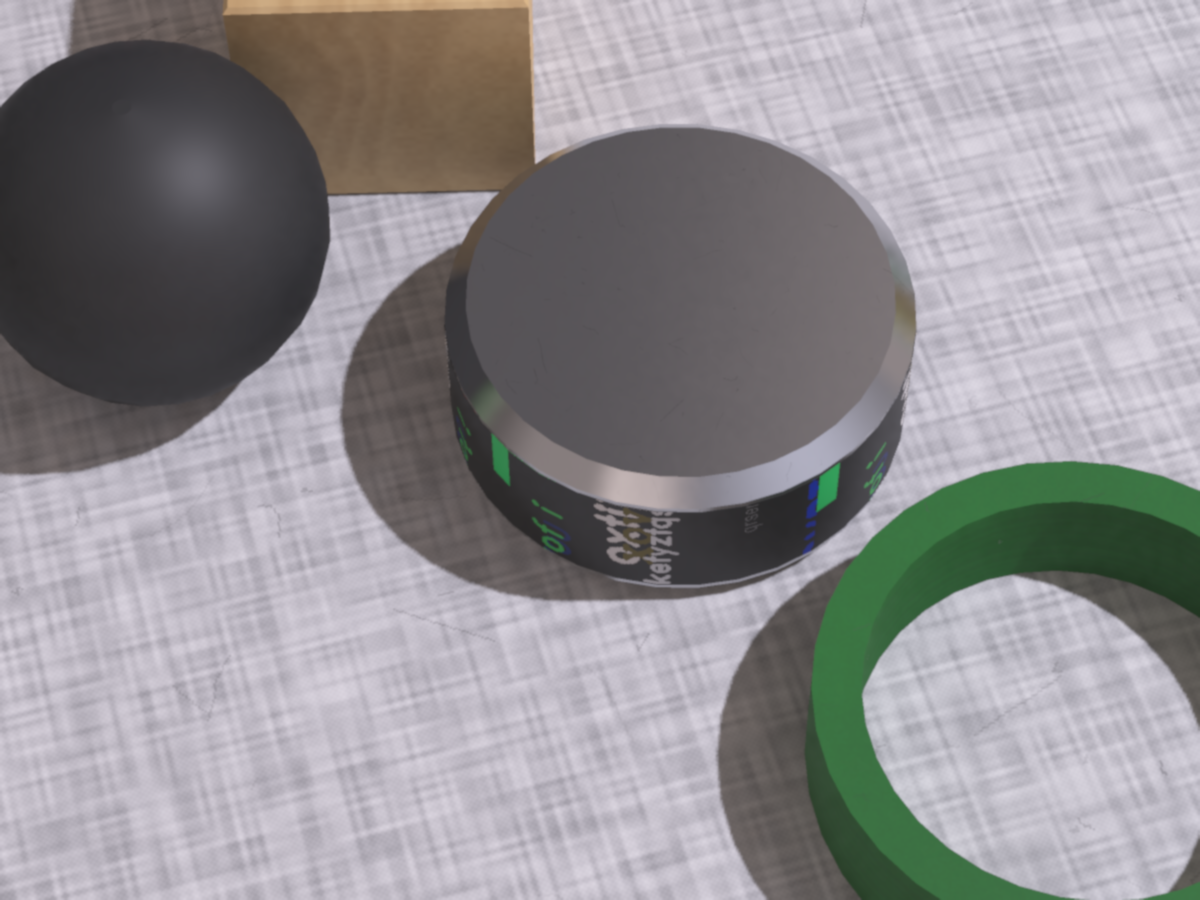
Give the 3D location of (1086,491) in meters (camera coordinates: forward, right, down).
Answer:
(0.534, 0.085, 0.007)

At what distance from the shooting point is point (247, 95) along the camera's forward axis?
540 millimetres

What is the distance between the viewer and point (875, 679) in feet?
1.776

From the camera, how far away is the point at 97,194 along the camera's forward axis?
0.522 metres

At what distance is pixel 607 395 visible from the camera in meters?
0.532

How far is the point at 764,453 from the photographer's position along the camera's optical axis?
1.725ft

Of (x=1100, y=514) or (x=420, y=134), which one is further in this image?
(x=420, y=134)

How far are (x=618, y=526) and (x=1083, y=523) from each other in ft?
0.271

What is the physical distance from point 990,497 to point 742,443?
0.149ft

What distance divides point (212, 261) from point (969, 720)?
15.5 centimetres

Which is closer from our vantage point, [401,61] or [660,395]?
[660,395]

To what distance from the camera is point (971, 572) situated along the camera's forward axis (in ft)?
1.794

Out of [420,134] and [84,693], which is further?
[420,134]

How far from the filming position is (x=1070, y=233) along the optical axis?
594 millimetres

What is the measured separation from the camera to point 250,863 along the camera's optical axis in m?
0.523

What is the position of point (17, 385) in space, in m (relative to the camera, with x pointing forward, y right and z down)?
(0.577, -0.111, -0.012)

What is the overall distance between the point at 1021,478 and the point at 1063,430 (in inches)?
1.47

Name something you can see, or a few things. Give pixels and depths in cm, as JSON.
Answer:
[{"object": "can", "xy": [679, 354], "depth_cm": 53.7}]
